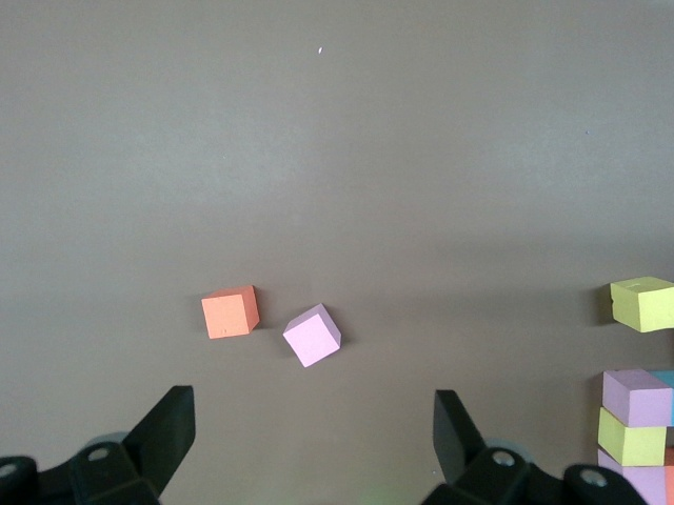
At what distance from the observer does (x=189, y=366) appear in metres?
0.66

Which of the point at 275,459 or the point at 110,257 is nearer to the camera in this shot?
the point at 110,257

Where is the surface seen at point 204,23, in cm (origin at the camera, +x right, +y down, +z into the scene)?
(-19.4, -33.4, 57.8)

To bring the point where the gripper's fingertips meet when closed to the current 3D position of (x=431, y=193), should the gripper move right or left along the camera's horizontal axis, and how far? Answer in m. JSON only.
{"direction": "right", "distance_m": 0.145}

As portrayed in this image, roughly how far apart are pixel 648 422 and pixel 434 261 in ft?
1.25

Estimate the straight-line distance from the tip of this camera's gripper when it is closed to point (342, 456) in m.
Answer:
0.58

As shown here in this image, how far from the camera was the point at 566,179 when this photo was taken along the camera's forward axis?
597mm

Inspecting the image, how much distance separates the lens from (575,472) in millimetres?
98

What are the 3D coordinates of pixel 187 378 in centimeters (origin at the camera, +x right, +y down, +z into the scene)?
(-24.8, 19.8, 66.3)

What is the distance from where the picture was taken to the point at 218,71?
587 mm

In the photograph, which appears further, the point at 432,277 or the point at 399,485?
the point at 399,485

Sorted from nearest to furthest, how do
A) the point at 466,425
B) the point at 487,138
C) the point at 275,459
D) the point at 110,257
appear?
the point at 466,425 < the point at 487,138 < the point at 110,257 < the point at 275,459

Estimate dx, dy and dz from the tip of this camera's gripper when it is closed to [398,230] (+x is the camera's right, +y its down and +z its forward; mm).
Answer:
(98, -102, 451)

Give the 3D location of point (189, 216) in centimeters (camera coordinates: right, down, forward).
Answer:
(-23.1, -6.2, 62.2)

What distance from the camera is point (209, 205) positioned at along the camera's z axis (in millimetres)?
618

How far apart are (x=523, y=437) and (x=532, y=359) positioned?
0.440 feet

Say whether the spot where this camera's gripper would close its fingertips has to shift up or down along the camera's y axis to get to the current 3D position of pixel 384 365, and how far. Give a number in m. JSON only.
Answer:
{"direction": "down", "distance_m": 0.111}

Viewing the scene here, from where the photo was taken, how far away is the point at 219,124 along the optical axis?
59.9 cm

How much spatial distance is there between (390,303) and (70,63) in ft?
1.95

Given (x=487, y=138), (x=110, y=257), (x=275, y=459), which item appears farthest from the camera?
(x=275, y=459)

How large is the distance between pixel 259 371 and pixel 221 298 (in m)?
0.15

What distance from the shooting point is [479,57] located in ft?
1.89

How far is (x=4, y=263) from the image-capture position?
64.2cm

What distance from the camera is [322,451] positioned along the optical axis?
675 mm

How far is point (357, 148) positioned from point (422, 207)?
13.0cm

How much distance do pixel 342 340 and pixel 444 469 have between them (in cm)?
51.5
